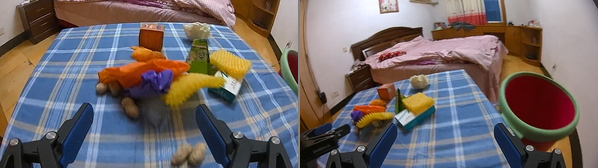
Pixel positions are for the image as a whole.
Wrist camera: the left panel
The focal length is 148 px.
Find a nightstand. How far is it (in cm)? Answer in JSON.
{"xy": [36, 17], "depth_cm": 128.1}
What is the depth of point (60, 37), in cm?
35.9
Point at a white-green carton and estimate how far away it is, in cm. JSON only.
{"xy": [227, 88], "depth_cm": 19.6}
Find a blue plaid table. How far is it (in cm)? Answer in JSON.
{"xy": [122, 158], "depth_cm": 13.8}
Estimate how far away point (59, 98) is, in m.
0.199
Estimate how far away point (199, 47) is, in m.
0.244
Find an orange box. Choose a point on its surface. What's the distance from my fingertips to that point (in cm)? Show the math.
Where the fingertips would meet: pixel (144, 103), depth ≈ 13.1 cm
Orange box: pixel (150, 37), depth ≈ 29.1 cm
Ahead = object depth − fingertip depth = 29.1 − 13.1 = 16.0 cm
Right of the fingertips ≈ 1.2 cm
Down from the fingertips ≈ -9.0 cm
Straight-line distance = √(ahead² + right² + down²) = √(16.0² + 1.2² + (-9.0)²) = 18.4 cm
